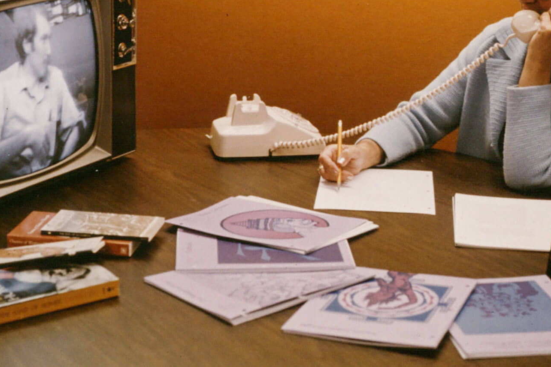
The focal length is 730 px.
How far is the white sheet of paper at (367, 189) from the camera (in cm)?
149.6
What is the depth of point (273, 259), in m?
1.160
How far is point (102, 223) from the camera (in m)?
1.217
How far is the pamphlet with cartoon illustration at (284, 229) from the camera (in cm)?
128.6
